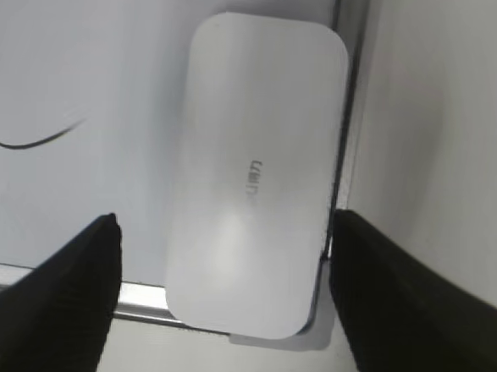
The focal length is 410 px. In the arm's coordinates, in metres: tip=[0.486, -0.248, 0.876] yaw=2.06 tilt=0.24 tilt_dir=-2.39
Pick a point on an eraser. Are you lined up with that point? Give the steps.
Eraser: at (251, 170)
Spot straight below the gripper: (228, 199)
Gap right in the picture ≈ 0.009 m
Gap up in the picture ≈ 0.011 m
Picture right, in the arm's axes = (cos(yaw), sin(yaw)) = (cos(2.06), sin(2.06)) = (-0.470, 0.883)
Picture up, in the arm's axes = (-sin(yaw), cos(yaw)) = (-0.883, -0.470)
Move = gap right * picture right + gap up * picture up = 0.009 * (-0.470, 0.883) + 0.011 * (-0.883, -0.470) = (-0.014, 0.003) m
Target = tip + move = (0.486, -0.248) + (-0.014, 0.003) = (0.472, -0.245) m
Distance to move = sqrt((-0.014)^2 + 0.003^2) = 0.014 m
Lined up (within 0.02 m)? 0.014 < 0.02, so yes
